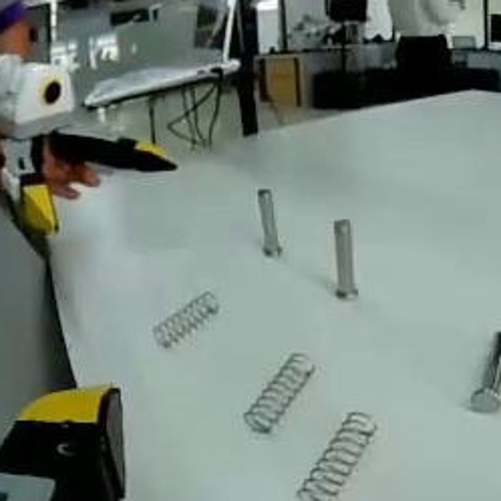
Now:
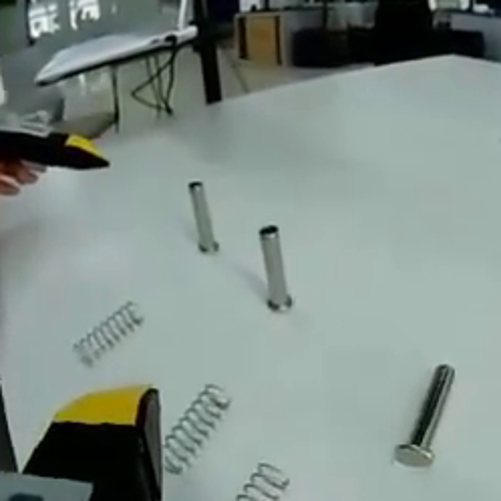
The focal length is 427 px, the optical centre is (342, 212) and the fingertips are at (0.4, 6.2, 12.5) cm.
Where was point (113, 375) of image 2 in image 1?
[190, 356]
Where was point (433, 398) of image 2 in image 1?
[494, 358]
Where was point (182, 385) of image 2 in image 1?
[264, 359]
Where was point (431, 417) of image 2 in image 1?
[495, 372]
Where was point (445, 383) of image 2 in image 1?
out of view
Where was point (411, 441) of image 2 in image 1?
[483, 389]
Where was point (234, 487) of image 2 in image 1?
[326, 437]
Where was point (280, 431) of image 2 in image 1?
[363, 389]
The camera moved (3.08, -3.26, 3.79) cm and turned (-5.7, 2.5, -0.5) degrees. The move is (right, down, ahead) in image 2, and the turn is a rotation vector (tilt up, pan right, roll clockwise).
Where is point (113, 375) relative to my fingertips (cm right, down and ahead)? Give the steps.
Match in image 1: (190, 356)
Lens distortion: too large to triangulate
Estimated depth ≈ 21.5 cm
Right of the camera ≈ -13.6 cm
Down from the camera ≈ 9.7 cm
Offset = (right, down, depth) − fingertips = (-13.6, 9.7, 21.5) − (0.4, 6.2, 12.5) = (-14.0, 3.5, 9.0) cm
Would closing now pinch that exact spot? no
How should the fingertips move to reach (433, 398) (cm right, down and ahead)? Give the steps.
Match in image 1: (494, 358)
Lens distortion: large, but it mostly cancels out here
With the camera's turn undone = (494, 358) rotated by (5.7, -2.5, 0.5) degrees = (468, 311)
Shift in y = 311 − 398 = -87 px
Pixels from centre = 311 − 212 = 99 px
Depth = (focal length × move down − pixels from centre × move ahead) / shift = (427 × (-3.26) − 99 × 3.79) / (-87) = (-1392.02 − 375.21) / (-87) = -1767.23 / (-87) = 20.3 cm
Right of the camera ≈ 4.7 cm
Down from the camera ≈ 9.6 cm
Offset = (right, down, depth) − fingertips = (4.7, 9.6, 20.3) − (0.4, 6.2, 12.5) = (4.3, 3.4, 7.8) cm
Would closing now pinch that exact spot? no
